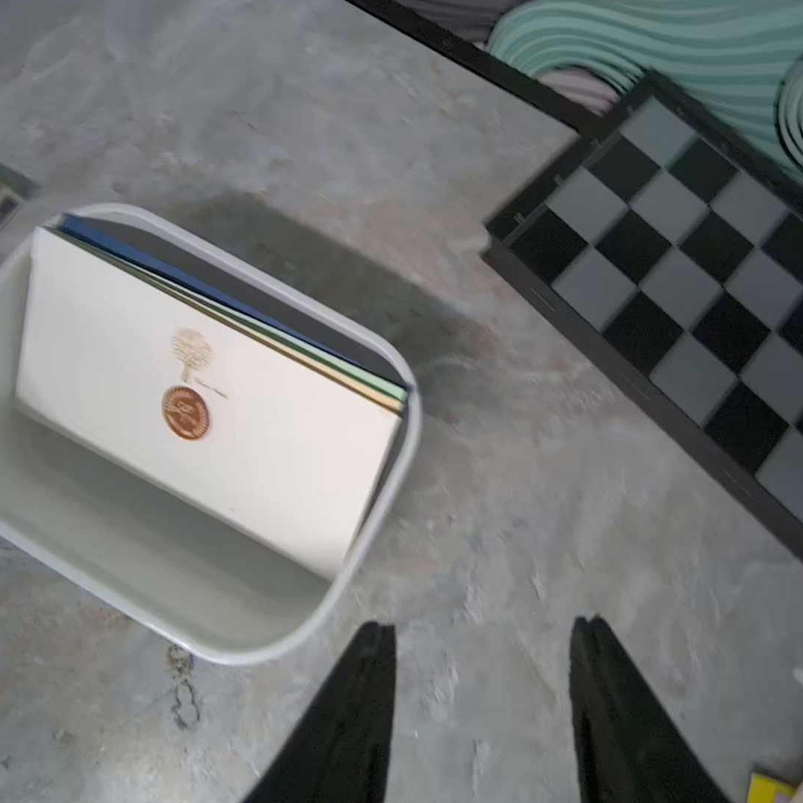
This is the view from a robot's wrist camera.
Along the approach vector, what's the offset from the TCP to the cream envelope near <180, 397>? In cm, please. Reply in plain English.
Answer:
Only counting the approach direction, the cream envelope near <180, 397> is forward of the fingertip plane by 17.0 cm.
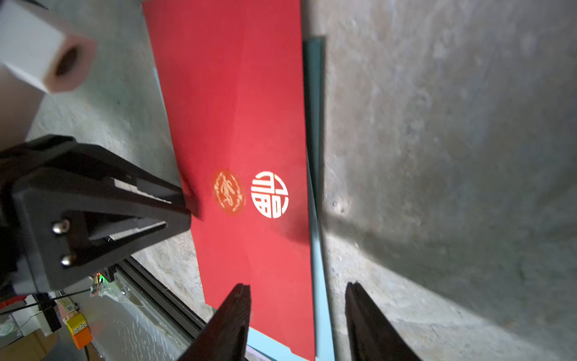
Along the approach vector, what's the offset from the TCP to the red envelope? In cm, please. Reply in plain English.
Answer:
Only counting the approach direction, the red envelope is forward of the fingertip plane by 6.2 cm.
